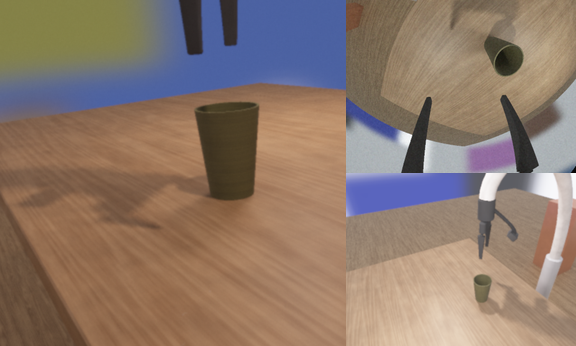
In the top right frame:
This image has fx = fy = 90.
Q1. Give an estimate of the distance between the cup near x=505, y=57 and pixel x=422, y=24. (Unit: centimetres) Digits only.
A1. 25.3

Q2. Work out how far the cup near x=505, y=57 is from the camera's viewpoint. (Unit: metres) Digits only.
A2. 0.232

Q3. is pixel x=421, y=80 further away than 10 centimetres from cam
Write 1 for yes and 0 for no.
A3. 1

